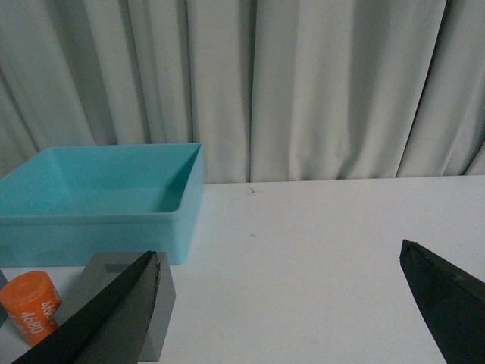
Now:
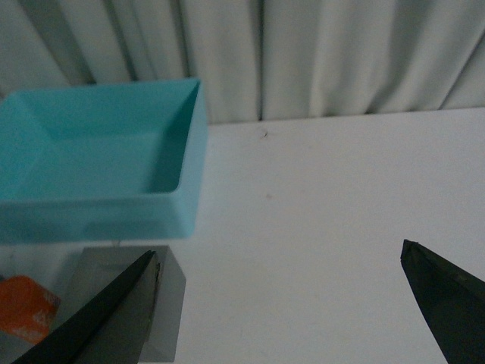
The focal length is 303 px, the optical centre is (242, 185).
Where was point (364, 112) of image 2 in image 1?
[335, 178]
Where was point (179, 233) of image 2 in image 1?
[174, 256]
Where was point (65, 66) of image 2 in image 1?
[95, 130]
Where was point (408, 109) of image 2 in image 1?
[370, 176]
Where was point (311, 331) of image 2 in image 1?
[285, 338]
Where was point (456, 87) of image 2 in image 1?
[405, 159]
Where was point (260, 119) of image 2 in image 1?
[248, 181]
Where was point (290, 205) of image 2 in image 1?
[270, 242]
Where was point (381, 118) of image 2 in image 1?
[348, 182]
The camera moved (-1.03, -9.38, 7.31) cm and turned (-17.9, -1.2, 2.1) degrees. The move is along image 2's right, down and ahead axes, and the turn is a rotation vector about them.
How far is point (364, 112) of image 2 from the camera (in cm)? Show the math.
Same point in image 1: (335, 178)
Lens distortion: small
Without the rotation = (335, 178) rotated by (17.9, 1.2, -2.1) degrees = (346, 75)
Disparity in y = 75 - 112 = -37 px
Pixels from centre = 75 - 185 = -110 px
Depth = (focal length × move down - pixels from centre × move ahead) / disparity = (303 × (-9.38) - (-110) × 7.31) / (-37) = (-2842.14 - (-804.1)) / (-37) = -2038.04 / (-37) = 55.1 cm
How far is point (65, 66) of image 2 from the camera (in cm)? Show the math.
Same point in image 1: (95, 130)
Lens distortion: small
Without the rotation = (95, 130) rotated by (17.9, 1.2, -2.1) degrees = (83, 30)
Disparity in y = 30 - 66 = -36 px
Pixels from centre = 30 - 185 = -155 px
Depth = (focal length × move down - pixels from centre × move ahead) / disparity = (303 × (-9.38) - (-155) × 7.31) / (-36) = (-2842.14 - (-1133.05)) / (-36) = -1709.09 / (-36) = 47.5 cm
